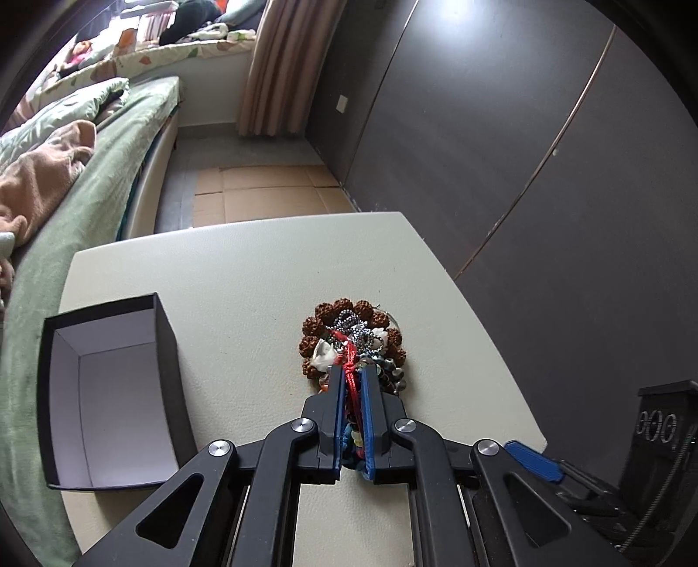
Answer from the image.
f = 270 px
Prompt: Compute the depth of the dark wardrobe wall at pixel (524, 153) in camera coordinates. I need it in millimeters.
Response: 449 mm

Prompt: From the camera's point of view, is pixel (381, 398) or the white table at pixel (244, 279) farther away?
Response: the white table at pixel (244, 279)

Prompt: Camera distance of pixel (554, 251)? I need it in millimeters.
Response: 451 mm

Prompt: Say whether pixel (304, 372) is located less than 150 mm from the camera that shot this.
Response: nope

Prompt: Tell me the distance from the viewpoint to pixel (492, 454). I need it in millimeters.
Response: 63 mm

